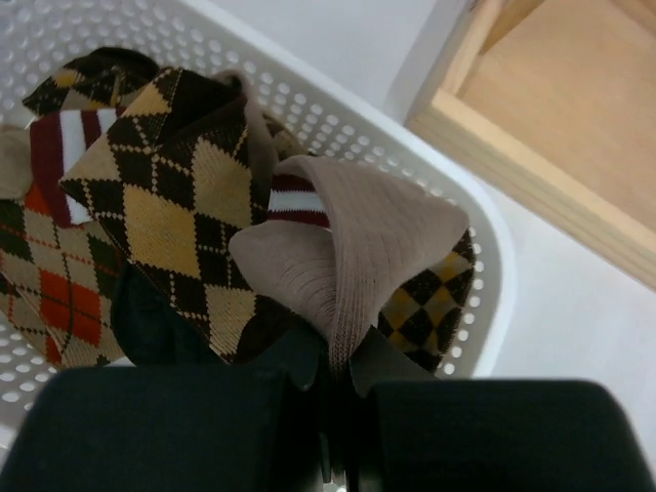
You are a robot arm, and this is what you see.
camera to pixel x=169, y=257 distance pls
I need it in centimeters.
19 cm
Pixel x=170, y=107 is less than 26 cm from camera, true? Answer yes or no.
yes
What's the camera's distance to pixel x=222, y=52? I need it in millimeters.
233 mm
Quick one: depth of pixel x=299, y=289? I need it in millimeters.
114 mm
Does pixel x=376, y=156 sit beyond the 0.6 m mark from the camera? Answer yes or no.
no
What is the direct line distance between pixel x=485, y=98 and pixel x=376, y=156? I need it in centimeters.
15 cm
